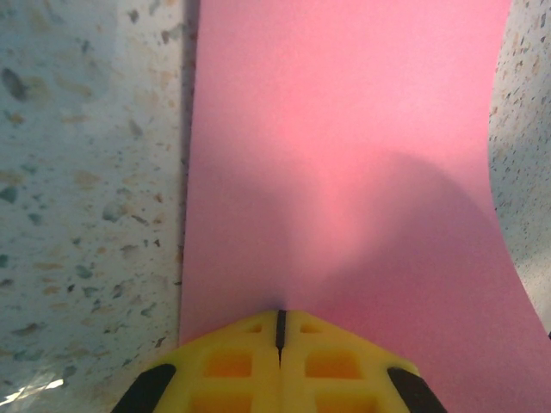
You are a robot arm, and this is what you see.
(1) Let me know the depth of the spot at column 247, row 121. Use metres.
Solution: About 0.064 m
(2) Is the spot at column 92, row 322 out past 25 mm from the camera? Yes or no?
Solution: Yes
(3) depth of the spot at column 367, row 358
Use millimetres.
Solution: About 66 mm
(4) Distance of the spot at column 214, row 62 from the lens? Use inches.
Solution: About 2.2 in
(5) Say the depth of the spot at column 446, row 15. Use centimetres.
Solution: About 8.6 cm
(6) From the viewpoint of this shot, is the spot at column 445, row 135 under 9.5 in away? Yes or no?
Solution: Yes
